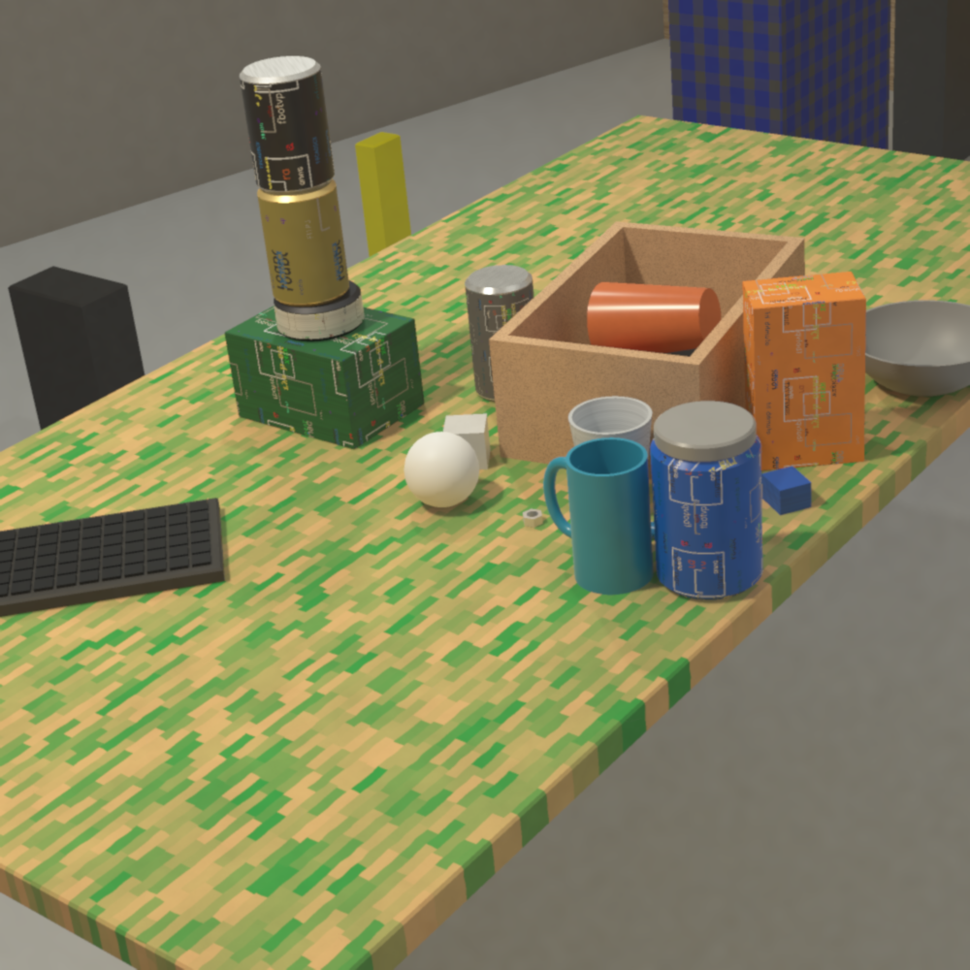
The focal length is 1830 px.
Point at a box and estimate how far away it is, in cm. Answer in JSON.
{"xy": [806, 369], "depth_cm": 158.8}
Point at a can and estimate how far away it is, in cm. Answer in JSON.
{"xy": [305, 245], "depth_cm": 169.5}
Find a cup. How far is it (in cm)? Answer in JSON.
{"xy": [651, 316], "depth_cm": 167.9}
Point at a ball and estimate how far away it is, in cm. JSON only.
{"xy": [441, 469], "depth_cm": 158.7}
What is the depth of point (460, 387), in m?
1.842
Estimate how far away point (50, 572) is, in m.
1.554
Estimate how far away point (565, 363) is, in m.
1.622
